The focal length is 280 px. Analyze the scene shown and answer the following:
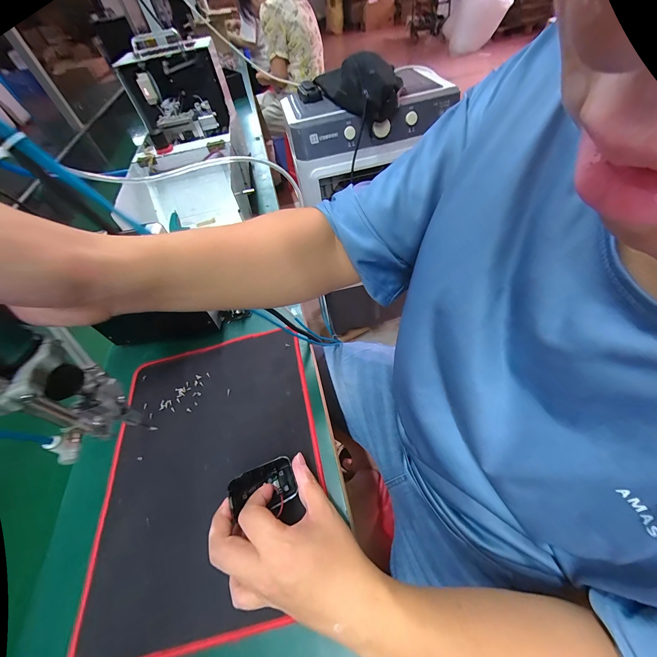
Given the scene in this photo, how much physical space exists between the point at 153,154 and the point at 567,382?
29.97 inches

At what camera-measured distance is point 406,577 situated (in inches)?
16.92

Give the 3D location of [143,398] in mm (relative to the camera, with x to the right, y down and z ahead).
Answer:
(-274, 103, 412)

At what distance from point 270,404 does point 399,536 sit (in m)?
0.309

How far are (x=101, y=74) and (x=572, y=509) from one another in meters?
2.566

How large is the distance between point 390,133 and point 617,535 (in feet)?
2.469

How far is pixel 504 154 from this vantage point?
0.665 ft

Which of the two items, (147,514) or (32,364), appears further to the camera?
(147,514)

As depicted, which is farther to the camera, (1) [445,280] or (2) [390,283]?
(2) [390,283]

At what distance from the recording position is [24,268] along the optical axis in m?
0.134

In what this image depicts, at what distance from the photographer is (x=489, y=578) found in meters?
0.344

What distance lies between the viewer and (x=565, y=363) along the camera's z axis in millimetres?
182

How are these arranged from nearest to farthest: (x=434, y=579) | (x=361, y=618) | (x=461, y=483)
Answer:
(x=361, y=618)
(x=461, y=483)
(x=434, y=579)

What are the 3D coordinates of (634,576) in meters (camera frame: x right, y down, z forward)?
(0.214, 0.173, 0.195)

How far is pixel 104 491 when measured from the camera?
0.327 metres

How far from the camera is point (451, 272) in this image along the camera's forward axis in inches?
9.27

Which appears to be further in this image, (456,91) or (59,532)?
(456,91)

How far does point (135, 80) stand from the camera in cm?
58.3

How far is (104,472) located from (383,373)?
42.6cm

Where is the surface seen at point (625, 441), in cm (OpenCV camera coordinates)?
(17.8, 6.7, 16.7)

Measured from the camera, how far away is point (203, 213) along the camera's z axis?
64.4cm

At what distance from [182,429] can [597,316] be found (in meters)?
0.444

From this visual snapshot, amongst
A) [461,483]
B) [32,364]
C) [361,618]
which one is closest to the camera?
[32,364]
